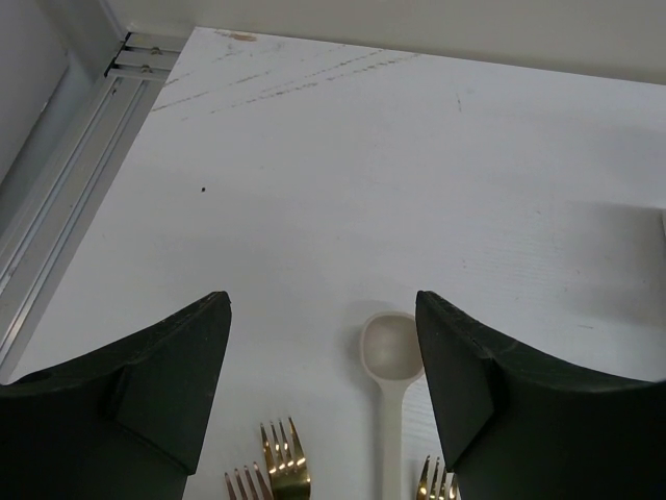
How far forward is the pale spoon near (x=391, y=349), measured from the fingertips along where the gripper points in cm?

approximately 4.2 cm

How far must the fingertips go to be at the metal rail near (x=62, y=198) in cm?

approximately 33.0 cm

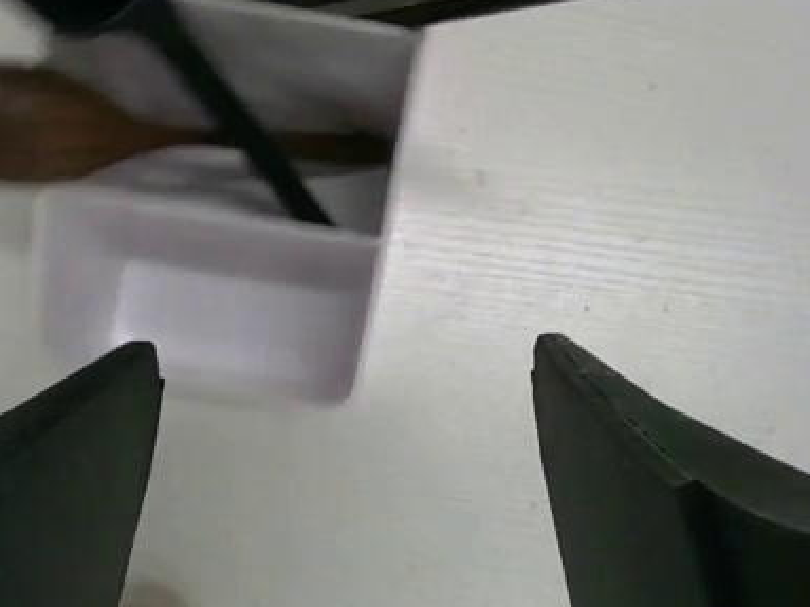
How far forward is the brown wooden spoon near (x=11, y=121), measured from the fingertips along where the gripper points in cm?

approximately 7.3 cm

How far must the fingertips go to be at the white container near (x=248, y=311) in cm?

approximately 16.3 cm

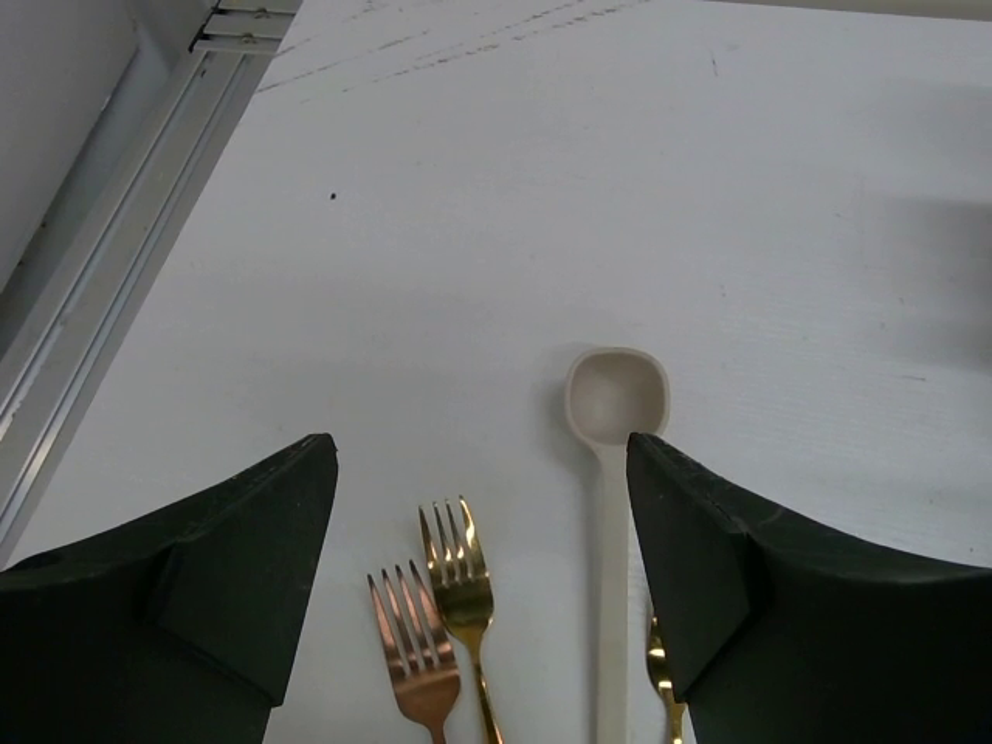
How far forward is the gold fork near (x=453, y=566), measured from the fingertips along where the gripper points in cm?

approximately 1.8 cm

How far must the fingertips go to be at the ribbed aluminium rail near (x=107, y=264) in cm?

approximately 32.5 cm

